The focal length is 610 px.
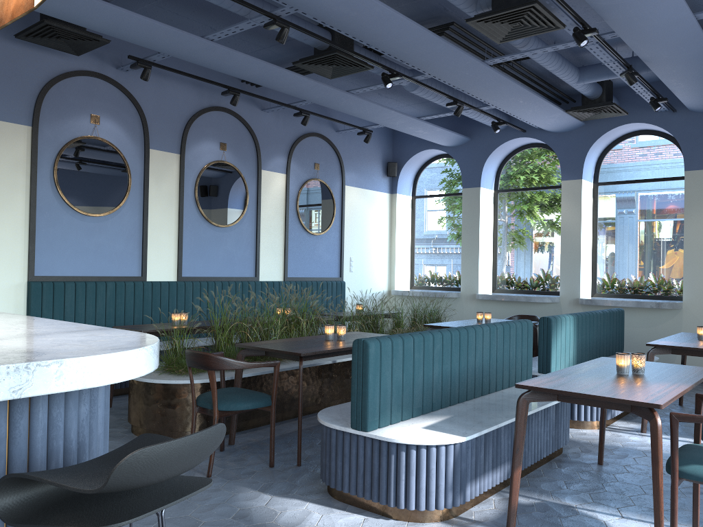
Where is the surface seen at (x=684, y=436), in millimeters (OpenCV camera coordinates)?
(2770, 1438, 5070)

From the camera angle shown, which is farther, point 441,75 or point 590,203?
point 590,203

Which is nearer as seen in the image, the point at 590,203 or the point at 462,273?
the point at 590,203

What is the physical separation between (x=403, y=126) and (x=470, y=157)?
1619mm

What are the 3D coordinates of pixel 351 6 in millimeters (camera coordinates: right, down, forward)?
(-3, -2023, 4789)

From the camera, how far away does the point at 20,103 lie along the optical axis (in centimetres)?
593

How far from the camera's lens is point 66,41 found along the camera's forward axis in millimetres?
5699

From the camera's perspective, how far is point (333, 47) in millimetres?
6168

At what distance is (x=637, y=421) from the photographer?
18.2 feet

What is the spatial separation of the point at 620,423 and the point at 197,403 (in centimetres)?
377

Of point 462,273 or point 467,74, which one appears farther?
point 462,273

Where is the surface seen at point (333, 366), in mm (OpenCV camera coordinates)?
(-173, 981, 5778)

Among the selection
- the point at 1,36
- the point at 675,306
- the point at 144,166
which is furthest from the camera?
the point at 675,306

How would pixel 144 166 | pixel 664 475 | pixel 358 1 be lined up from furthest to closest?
pixel 144 166 > pixel 358 1 > pixel 664 475

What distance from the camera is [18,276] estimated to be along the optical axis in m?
5.93

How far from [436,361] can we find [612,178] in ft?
20.6

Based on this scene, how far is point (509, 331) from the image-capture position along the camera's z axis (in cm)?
463

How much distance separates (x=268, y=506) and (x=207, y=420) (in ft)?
4.69

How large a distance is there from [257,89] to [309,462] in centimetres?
563

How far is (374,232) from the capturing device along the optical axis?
10.3m

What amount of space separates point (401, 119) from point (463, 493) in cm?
605

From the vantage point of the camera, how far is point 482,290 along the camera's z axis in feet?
31.9

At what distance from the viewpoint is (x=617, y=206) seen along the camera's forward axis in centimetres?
879
